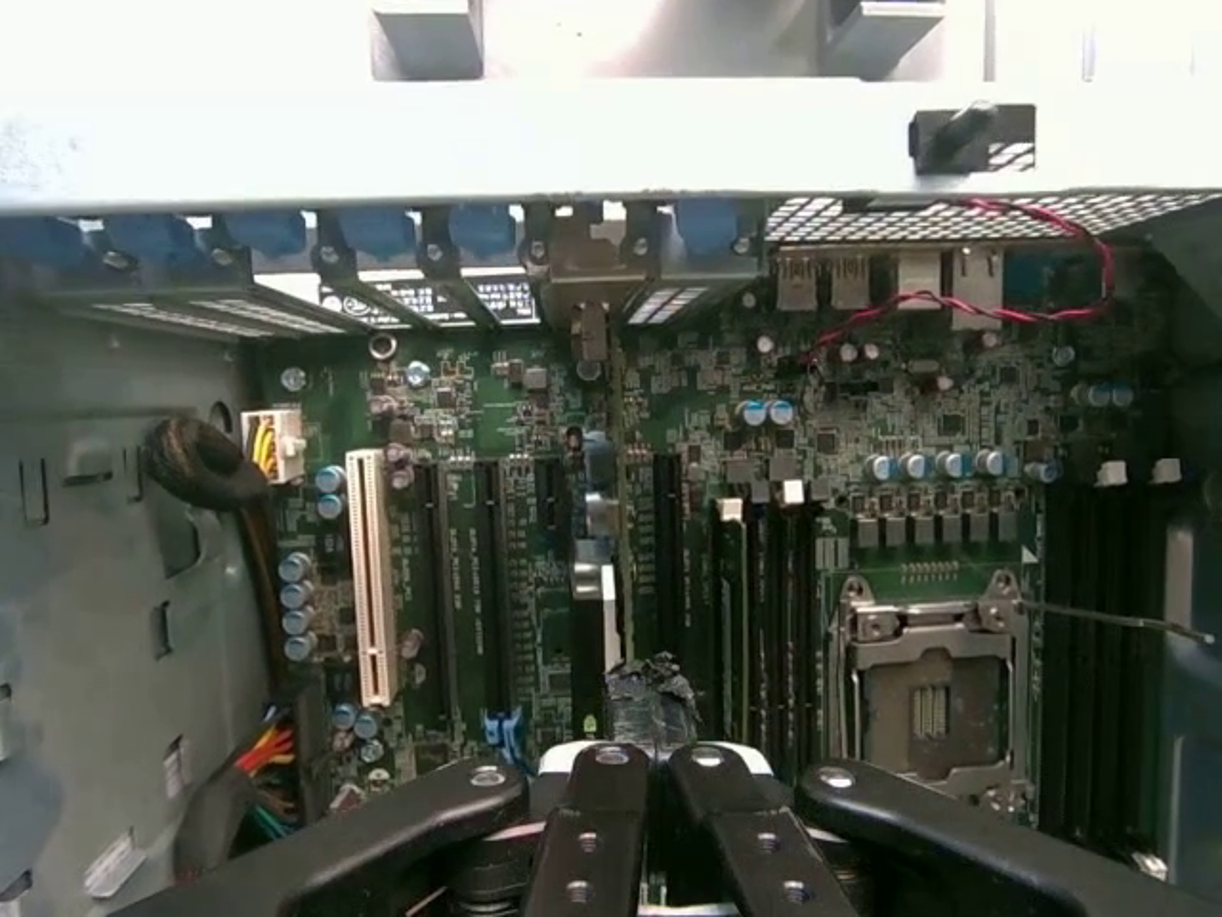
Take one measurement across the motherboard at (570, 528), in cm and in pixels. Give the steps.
True size ≈ 27.2 cm
Endpoints: (280, 523), (1045, 538)
Size in the image = √((1045 − 280)² + (538 − 523)²) = 765 px
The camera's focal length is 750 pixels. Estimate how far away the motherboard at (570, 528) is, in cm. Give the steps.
Distance = focal length × true size ÷ size in the image = 750 × 27.2 ÷ 765 = 26.7 cm
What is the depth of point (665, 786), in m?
0.113
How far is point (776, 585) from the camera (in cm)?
26.4
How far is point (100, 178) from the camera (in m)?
0.105
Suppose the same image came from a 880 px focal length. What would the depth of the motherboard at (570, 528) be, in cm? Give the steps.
Distance = focal length × true size ÷ size in the image = 880 × 27.2 ÷ 765 = 31.3 cm
